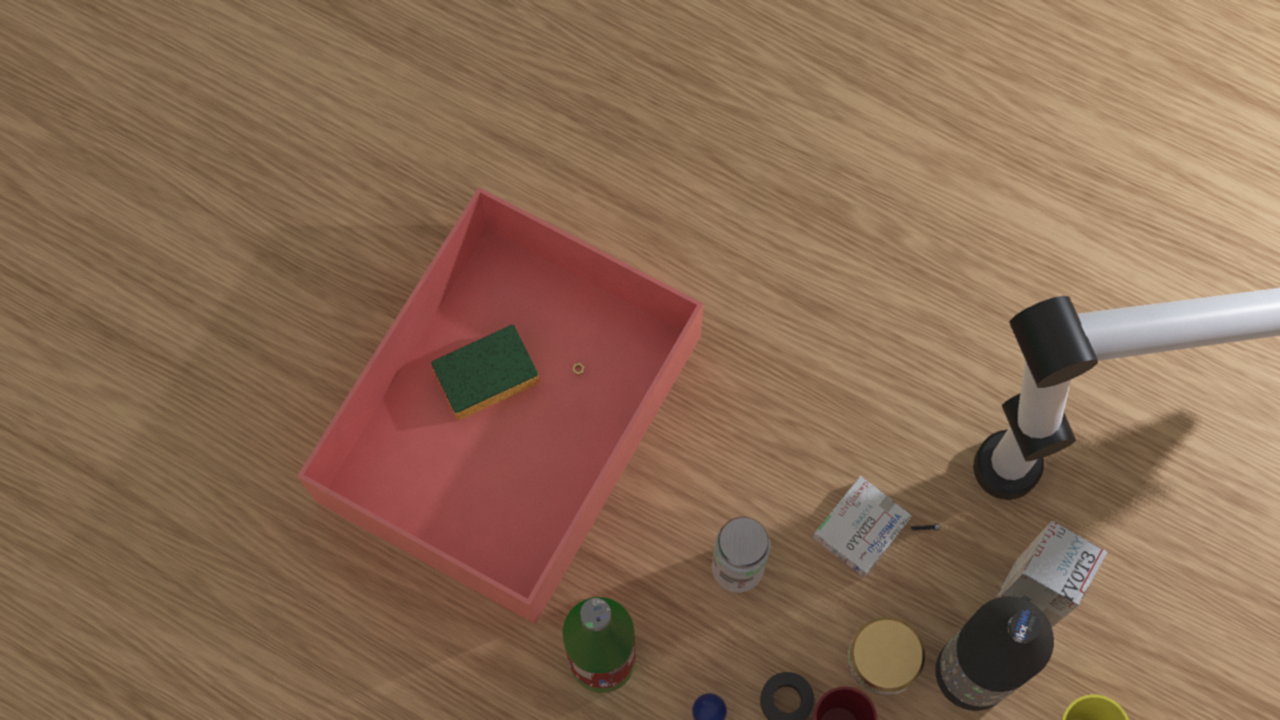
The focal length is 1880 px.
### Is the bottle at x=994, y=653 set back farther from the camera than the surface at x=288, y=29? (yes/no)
No

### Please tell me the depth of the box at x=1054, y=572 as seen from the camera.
Approx. 199 centimeters

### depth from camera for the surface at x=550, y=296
Approx. 229 centimeters

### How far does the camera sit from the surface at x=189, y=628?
Approx. 217 centimeters

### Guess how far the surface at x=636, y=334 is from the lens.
Approx. 228 centimeters

